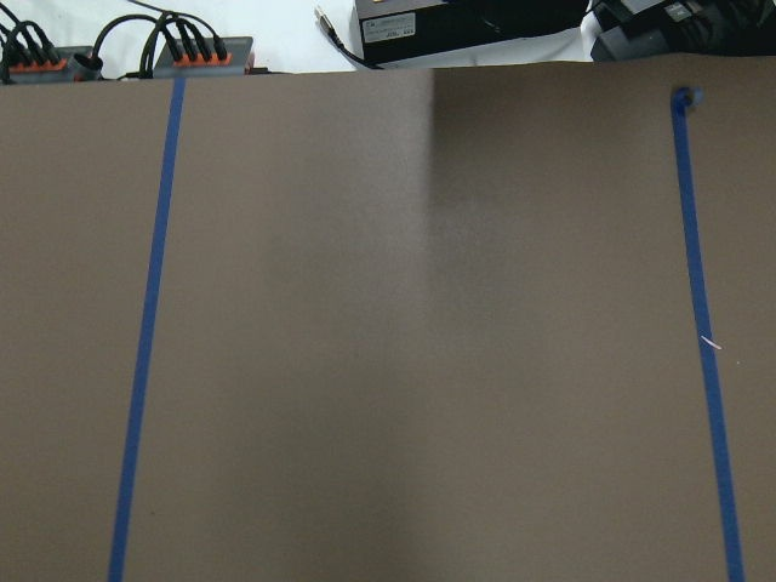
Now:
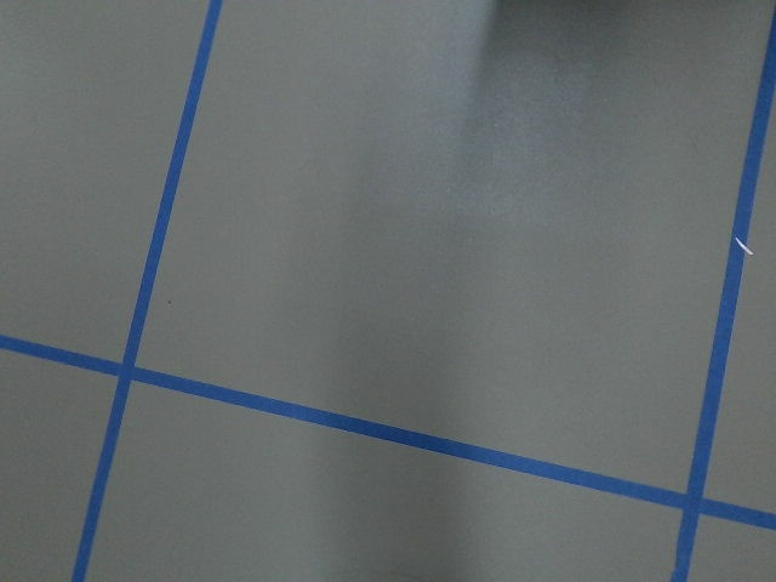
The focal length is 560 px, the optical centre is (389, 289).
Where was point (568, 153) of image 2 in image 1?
[530, 288]
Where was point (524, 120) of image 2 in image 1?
[483, 265]
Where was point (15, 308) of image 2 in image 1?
out of view
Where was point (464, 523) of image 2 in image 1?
out of view
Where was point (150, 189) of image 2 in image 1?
[123, 402]
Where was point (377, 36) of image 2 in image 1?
[329, 213]
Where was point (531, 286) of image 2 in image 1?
[531, 422]
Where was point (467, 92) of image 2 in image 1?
[424, 249]
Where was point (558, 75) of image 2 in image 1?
[503, 220]
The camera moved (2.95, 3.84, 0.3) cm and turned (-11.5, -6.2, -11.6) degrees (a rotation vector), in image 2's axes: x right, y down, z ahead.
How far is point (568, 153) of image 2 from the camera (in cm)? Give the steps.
In image 1: (530, 288)
Lens distortion: small
Without the rotation = (530, 288) rotated by (11.5, 6.2, 11.6) degrees = (608, 209)
Parallax in y = 209 − 153 = 56 px
Pixels from centre = 209 − 289 = -80 px
Depth = (focal length × move down − pixels from centre × move ahead) / parallax = (560 × 3.84 − (-80) × 0.3) / 56 = (2150.4 − (-24)) / 56 = 2174.4 / 56 = 38.8 cm
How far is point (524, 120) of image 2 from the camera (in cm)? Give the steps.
In image 1: (483, 265)
Lens distortion: small
Without the rotation = (483, 265) rotated by (11.5, 6.2, 11.6) degrees = (565, 176)
Parallax in y = 176 − 120 = 56 px
Pixels from centre = 176 − 289 = -113 px
Depth = (focal length × move down − pixels from centre × move ahead) / parallax = (560 × 3.84 − (-113) × 0.3) / 56 = (2150.4 − (-33.9)) / 56 = 2184.3 / 56 = 39.0 cm
